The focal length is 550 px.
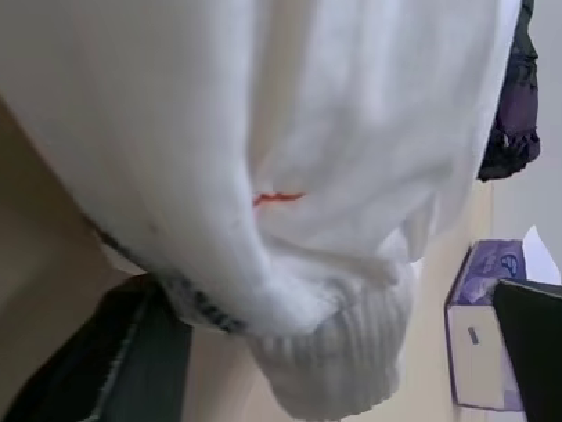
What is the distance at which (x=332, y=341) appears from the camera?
96 millimetres

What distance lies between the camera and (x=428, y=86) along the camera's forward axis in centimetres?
7.6

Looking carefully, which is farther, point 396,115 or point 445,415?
point 445,415

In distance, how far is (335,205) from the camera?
0.251 feet

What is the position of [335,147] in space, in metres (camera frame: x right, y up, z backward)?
(0.007, 0.008, -0.070)

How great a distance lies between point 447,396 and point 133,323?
0.366 metres

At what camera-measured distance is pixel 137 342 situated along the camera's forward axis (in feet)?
0.227

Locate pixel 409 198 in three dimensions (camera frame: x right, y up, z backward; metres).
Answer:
(0.020, 0.002, -0.086)

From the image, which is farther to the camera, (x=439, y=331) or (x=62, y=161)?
(x=439, y=331)

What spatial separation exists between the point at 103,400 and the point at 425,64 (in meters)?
0.058

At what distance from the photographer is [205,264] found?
7.0 centimetres

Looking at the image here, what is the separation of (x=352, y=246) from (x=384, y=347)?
0.098ft

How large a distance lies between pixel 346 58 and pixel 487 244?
16.84 inches

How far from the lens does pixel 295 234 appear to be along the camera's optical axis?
0.075 metres

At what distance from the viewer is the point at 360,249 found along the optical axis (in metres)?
0.084

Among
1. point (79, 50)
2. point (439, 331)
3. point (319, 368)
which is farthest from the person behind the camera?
point (439, 331)

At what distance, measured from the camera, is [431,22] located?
0.072 metres

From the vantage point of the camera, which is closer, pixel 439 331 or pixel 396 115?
pixel 396 115

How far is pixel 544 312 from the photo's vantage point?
0.084 metres

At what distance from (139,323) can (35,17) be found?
0.038 m

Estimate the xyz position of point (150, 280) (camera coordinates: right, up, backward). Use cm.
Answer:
(-1.9, -1.0, -8.0)

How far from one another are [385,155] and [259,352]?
0.146 ft

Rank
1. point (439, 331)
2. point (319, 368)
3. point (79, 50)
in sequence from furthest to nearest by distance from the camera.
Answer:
point (439, 331), point (319, 368), point (79, 50)
